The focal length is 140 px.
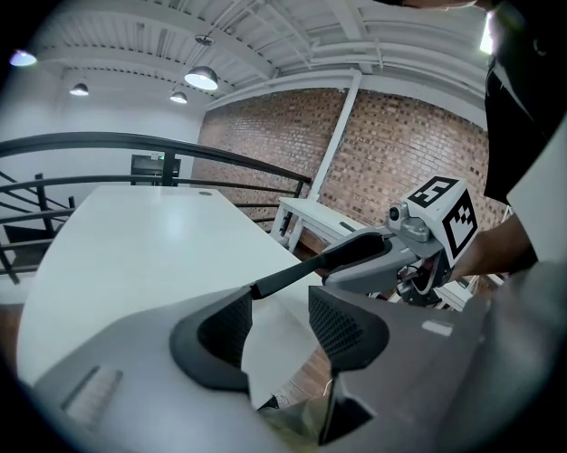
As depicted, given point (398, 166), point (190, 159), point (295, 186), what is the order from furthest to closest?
1. point (190, 159)
2. point (295, 186)
3. point (398, 166)

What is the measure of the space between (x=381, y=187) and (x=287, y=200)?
1.07 metres

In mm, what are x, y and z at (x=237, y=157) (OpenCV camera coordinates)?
(-332, -498, 898)

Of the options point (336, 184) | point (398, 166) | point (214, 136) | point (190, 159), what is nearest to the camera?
point (398, 166)

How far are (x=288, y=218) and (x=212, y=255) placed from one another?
158.7cm

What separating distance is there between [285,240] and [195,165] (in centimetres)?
510.6

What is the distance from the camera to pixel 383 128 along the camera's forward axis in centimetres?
112.4

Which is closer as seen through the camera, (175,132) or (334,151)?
(334,151)

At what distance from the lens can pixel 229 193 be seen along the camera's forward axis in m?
3.10

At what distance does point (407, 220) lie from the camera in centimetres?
12.4

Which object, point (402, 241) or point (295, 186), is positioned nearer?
point (402, 241)

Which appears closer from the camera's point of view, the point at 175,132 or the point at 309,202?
the point at 309,202

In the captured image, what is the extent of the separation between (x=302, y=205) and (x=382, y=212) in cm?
95.9

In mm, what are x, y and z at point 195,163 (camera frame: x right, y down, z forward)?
(-3514, -2503, 4580)

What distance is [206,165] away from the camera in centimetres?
388.0

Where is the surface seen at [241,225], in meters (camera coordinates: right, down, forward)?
(-0.147, -0.003, 0.466)

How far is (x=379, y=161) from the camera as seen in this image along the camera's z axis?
48.72 inches

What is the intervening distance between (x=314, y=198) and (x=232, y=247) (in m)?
1.31

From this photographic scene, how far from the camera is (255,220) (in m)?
1.46

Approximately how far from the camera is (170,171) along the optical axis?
2.070 feet

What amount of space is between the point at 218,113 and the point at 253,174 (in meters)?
3.02

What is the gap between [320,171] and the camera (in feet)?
5.10

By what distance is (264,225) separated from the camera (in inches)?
97.13
